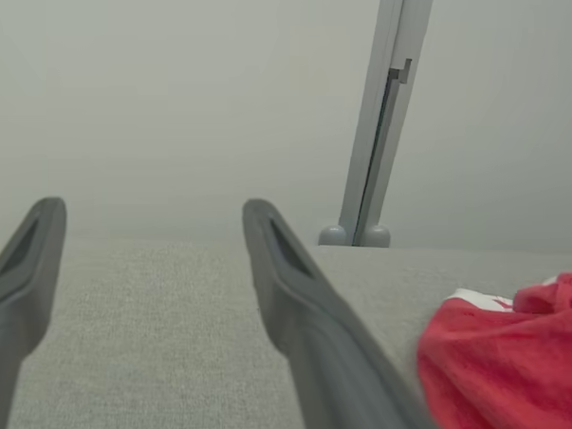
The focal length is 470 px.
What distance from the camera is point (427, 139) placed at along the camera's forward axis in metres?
0.741

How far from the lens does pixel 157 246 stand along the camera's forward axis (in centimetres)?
43.2

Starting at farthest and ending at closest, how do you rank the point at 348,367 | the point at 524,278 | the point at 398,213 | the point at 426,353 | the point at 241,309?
1. the point at 398,213
2. the point at 524,278
3. the point at 241,309
4. the point at 426,353
5. the point at 348,367

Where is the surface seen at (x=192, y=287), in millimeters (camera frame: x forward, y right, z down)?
(371, -74, 59)

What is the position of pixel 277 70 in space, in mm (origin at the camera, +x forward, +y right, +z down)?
(647, -11, -199)

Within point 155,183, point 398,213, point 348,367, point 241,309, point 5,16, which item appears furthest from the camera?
point 398,213

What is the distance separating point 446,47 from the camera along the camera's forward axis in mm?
681

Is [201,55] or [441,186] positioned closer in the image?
[201,55]

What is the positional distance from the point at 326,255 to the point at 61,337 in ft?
0.838

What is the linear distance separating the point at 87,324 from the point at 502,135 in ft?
2.169

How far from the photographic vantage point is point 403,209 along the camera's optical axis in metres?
0.790

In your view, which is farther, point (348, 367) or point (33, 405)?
point (33, 405)

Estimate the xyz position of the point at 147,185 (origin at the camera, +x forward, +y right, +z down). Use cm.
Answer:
(68.6, -20.8, -4.3)

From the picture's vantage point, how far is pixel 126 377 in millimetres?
272

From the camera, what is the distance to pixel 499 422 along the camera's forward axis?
0.826ft

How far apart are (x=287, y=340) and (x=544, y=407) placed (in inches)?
8.37

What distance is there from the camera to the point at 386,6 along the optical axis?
639 mm

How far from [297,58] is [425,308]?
39.1cm

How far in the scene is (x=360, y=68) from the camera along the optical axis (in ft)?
2.198

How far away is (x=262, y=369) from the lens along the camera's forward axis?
298 millimetres

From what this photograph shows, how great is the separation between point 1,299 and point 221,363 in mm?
242

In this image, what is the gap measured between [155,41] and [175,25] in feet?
0.116

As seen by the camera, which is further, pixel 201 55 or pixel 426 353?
pixel 201 55
